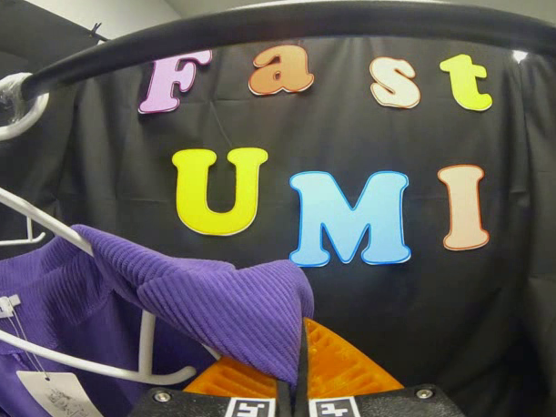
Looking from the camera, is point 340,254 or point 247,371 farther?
point 340,254

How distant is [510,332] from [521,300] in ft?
0.737

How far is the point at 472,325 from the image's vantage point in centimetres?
76.8

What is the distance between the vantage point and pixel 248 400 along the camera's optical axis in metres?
0.073

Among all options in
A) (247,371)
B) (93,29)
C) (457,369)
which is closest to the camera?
(247,371)

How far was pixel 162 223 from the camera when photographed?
934 mm

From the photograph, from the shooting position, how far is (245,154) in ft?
3.006

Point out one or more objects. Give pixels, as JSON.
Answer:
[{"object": "paper tag", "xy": [63, 401]}, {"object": "rail", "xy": [345, 19]}, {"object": "white hanger", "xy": [35, 202]}]

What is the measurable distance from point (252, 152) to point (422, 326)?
84.6 centimetres

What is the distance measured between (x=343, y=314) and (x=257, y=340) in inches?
31.27

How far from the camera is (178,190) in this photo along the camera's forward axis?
936 mm

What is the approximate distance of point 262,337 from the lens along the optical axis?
111 millimetres

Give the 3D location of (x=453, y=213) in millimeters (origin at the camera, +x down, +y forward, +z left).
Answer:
(28, 799, -549)

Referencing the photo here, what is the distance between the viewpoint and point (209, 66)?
3.234 ft

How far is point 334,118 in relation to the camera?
888 millimetres

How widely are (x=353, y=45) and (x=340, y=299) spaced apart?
1007 mm

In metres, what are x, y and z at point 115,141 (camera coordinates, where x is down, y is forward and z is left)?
(-0.285, 1.002, 0.651)

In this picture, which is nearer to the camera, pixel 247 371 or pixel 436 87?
pixel 247 371
